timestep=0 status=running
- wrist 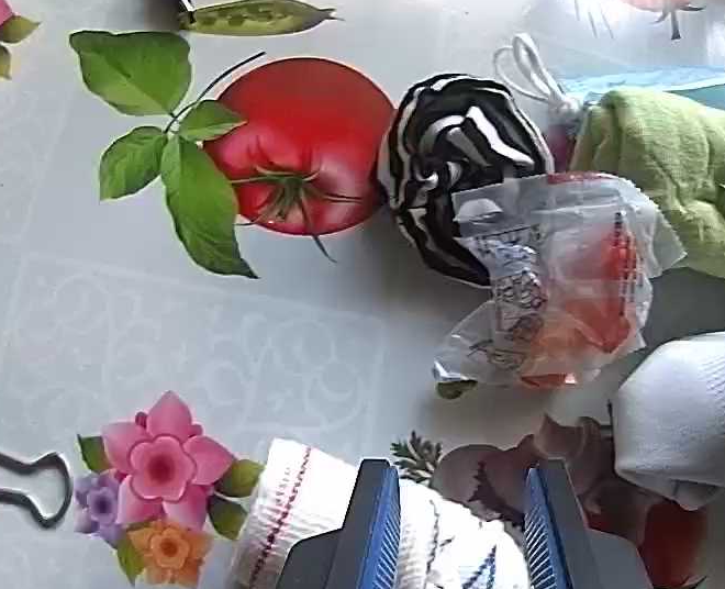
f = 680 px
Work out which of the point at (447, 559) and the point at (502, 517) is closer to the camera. The point at (447, 559).
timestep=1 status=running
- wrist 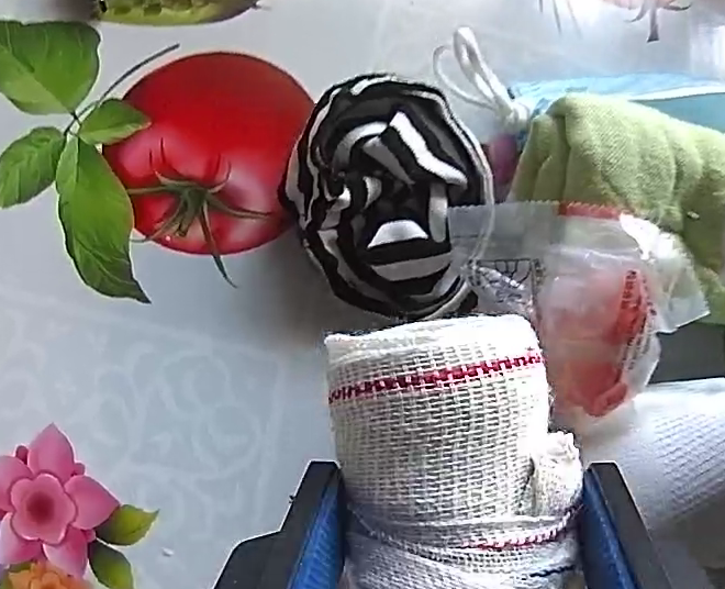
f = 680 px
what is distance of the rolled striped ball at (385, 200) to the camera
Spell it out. Seven inches.
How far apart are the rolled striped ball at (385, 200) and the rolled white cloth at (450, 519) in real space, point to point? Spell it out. Four inches.
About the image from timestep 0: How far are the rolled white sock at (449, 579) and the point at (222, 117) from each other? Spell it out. Six inches.
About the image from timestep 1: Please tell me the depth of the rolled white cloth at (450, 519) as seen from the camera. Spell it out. Four inches.
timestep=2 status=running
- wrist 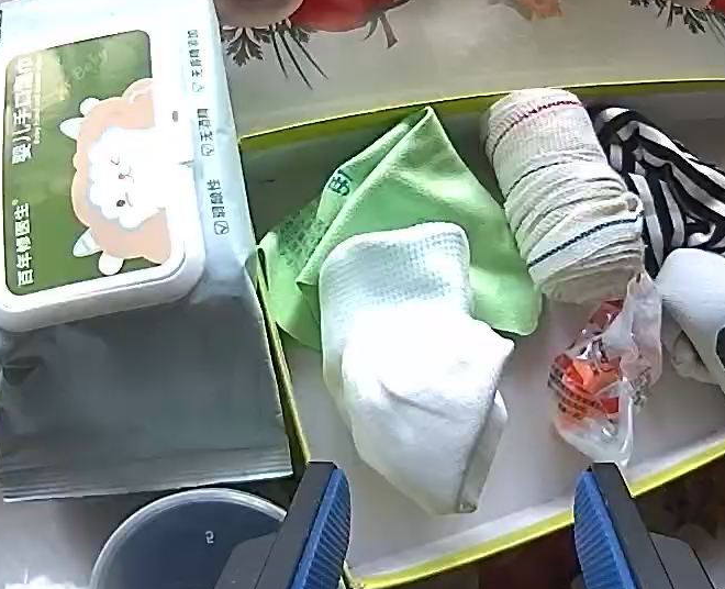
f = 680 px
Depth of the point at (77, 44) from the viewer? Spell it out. Seven inches.
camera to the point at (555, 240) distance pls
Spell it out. Nine inches.
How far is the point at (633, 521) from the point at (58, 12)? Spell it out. Nine inches.
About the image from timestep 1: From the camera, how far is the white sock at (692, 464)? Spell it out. Six inches.
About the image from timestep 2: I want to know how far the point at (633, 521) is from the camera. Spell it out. Four inches.
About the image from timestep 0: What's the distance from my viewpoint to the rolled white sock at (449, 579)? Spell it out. Six inches.
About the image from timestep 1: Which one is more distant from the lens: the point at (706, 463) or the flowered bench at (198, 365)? The flowered bench at (198, 365).
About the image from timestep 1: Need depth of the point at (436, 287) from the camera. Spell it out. Seven inches.
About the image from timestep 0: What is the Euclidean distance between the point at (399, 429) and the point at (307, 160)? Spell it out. Four inches.
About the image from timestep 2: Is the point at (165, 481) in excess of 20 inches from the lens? Nope.
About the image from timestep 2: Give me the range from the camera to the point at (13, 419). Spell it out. Seven inches.
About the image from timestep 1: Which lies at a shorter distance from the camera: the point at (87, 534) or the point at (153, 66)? The point at (87, 534).
